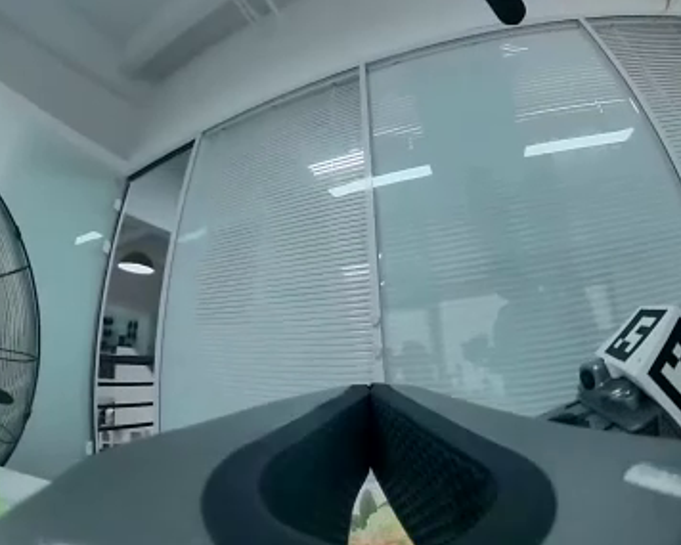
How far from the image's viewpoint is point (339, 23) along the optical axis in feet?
4.670

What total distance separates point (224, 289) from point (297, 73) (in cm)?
123.8

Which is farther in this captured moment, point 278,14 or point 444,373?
point 278,14

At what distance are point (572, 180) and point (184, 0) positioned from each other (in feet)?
9.155

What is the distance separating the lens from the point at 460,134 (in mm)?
943

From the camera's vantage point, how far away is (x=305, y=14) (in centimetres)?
162.4

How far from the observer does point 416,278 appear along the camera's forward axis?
900 millimetres

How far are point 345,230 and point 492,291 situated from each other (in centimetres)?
55.3

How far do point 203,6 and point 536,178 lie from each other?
8.431ft

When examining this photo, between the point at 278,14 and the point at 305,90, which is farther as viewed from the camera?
the point at 278,14

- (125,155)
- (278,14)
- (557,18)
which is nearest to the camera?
(557,18)

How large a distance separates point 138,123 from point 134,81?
0.453 m

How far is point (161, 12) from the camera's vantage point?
161.4 cm

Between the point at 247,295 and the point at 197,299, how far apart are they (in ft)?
1.038

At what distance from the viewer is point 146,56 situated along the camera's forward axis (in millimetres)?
1946

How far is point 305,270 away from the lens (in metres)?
1.088

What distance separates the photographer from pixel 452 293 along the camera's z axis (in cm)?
84.2

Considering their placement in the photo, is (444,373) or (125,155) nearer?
(444,373)

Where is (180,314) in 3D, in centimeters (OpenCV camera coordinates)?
(-77.9, 21.3, 134.4)

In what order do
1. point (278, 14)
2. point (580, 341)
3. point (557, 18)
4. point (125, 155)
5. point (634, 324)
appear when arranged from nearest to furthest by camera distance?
point (634, 324) → point (580, 341) → point (557, 18) → point (278, 14) → point (125, 155)

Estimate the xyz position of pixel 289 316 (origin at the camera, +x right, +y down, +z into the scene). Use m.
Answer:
(-0.188, 0.164, 1.070)

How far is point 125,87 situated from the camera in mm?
2075

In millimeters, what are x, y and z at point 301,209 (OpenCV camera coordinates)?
(-164, -258, 1171)
